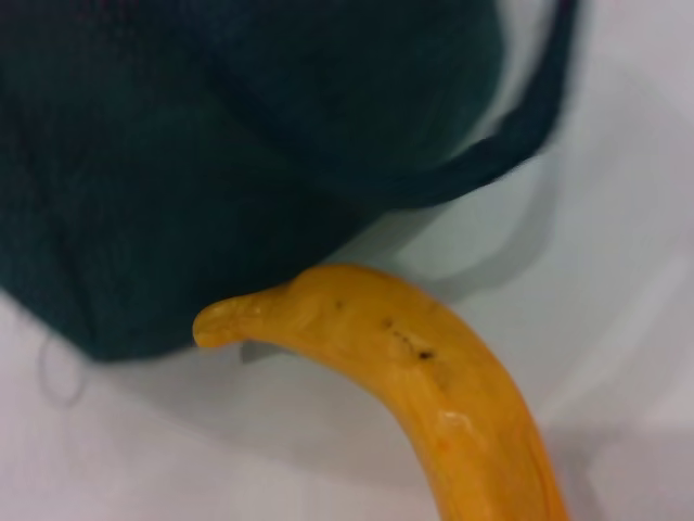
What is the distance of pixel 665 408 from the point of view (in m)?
0.19

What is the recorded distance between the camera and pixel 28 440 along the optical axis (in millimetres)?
234

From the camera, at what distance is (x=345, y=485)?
207 mm

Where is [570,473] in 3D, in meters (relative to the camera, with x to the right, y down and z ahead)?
(0.062, 0.061, 0.190)

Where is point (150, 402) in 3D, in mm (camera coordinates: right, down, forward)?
(-72, 49, 233)

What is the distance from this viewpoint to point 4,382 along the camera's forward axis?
0.802 feet

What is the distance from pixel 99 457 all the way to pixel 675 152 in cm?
21.7

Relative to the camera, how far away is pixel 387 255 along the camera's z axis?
0.23m

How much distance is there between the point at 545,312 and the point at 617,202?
4.3 centimetres

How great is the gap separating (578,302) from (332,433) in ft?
0.29

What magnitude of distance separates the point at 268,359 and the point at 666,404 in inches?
4.91

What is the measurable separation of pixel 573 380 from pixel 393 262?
0.07 meters

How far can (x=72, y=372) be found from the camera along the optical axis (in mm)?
242

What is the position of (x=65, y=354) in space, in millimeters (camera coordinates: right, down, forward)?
(-106, 34, 244)

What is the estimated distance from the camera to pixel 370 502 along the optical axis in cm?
20.3

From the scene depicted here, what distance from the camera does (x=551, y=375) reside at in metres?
0.20

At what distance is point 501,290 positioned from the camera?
0.21m

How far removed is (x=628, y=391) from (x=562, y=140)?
0.09 m
